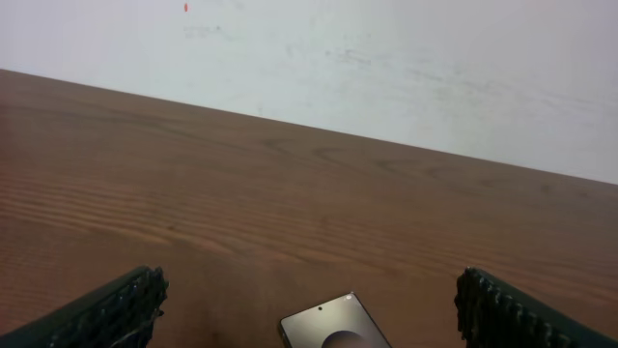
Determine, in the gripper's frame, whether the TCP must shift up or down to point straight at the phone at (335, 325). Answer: down
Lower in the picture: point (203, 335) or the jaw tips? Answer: point (203, 335)
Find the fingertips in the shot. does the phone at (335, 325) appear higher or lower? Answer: lower
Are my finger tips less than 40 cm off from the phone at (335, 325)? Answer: yes
